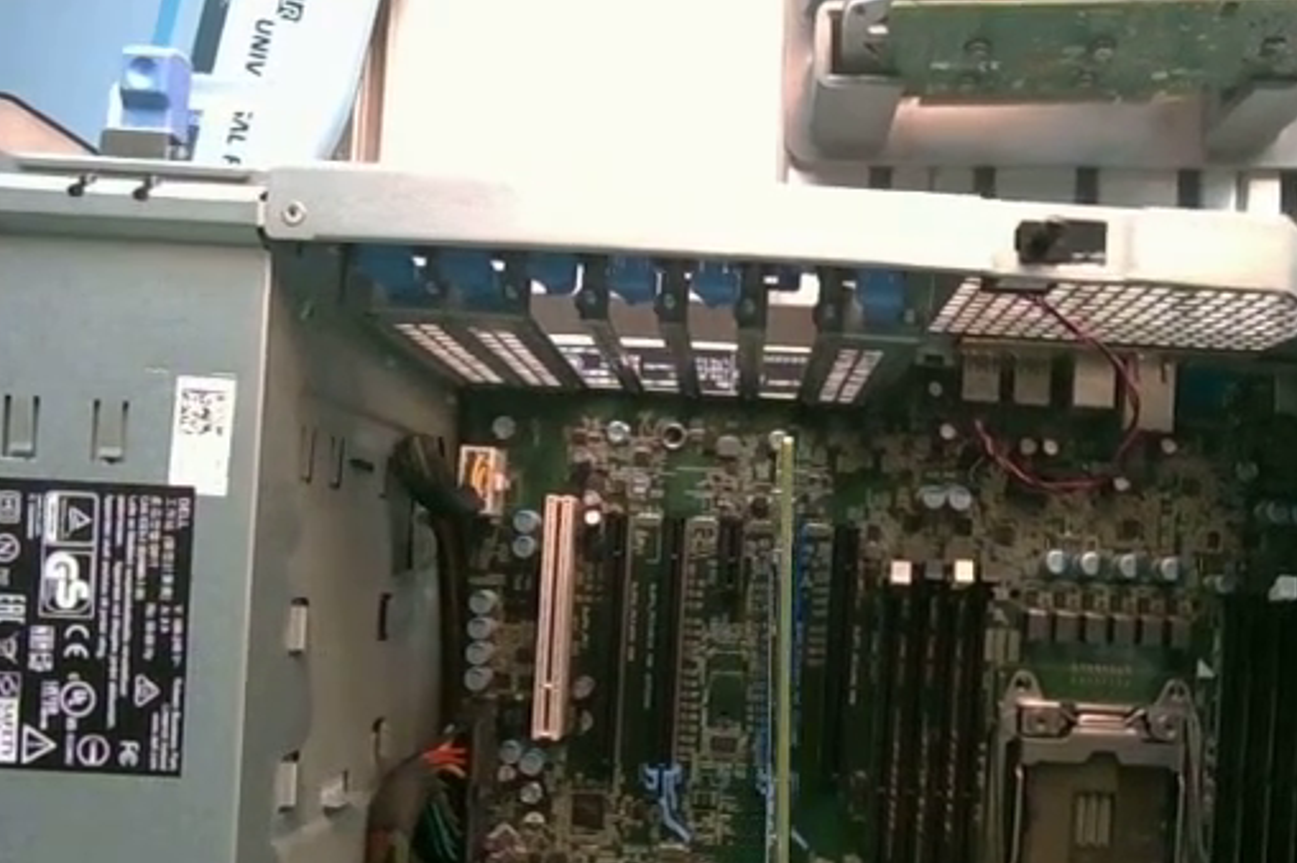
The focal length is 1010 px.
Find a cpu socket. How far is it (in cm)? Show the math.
Pixel: (1088, 828)
Edge pixels: (989, 810), (1195, 824)
Size in the image = √((1195 - 989)² + (824 - 810)²) = 206 px
Actual size ≈ 7.6 cm
Depth = focal length × actual size / size in the image = 1010 × 7.6 / 206 = 37.3 cm
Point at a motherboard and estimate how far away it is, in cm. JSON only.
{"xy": [879, 667], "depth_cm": 36.2}
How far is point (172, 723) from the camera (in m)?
0.219
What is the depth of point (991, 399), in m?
0.351
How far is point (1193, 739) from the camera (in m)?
0.362
